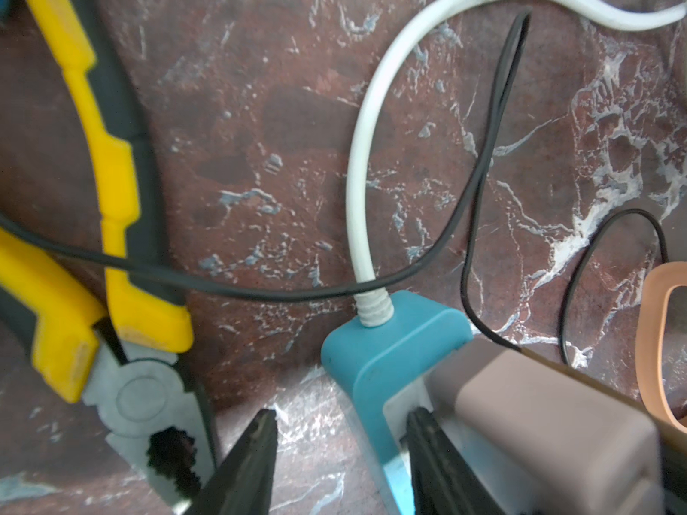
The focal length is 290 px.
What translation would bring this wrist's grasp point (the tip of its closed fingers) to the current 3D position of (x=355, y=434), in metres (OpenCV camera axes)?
(0.006, 0.021, 0.029)

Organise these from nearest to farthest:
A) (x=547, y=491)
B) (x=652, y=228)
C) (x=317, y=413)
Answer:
(x=547, y=491) < (x=317, y=413) < (x=652, y=228)

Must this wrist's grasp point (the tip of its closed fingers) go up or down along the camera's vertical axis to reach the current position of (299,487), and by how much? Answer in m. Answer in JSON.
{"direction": "down", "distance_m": 0.037}

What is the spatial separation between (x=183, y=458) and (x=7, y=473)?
50 millimetres

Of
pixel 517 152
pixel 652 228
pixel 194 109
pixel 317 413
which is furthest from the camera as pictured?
pixel 652 228

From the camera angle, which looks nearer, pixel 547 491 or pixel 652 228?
pixel 547 491

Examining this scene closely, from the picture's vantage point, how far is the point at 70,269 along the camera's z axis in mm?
85

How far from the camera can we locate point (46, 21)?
0.068 metres

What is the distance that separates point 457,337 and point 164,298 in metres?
0.097

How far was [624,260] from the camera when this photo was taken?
0.619ft

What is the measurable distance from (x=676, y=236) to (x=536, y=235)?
0.146 meters

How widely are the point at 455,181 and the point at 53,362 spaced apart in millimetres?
152

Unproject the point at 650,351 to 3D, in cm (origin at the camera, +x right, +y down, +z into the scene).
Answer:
(20.7, 5.9, 19.7)

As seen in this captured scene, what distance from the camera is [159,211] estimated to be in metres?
0.083

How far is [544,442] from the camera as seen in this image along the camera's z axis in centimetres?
7.2

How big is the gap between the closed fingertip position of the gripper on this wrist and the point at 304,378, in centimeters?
2.4

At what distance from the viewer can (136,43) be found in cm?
8.7

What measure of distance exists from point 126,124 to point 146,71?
1.01 inches

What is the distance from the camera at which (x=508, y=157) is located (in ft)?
0.477

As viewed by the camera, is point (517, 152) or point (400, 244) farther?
point (517, 152)

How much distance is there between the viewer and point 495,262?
0.484 feet

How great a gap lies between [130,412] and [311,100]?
11.0 centimetres

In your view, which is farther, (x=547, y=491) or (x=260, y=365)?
(x=260, y=365)

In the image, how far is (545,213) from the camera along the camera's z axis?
0.520 feet

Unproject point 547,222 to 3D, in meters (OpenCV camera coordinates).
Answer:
(0.111, -0.018, 0.159)

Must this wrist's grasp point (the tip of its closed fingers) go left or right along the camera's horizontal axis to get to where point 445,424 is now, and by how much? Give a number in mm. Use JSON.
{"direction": "right", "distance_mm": 35}

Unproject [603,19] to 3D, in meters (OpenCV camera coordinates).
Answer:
(0.141, -0.122, 0.158)
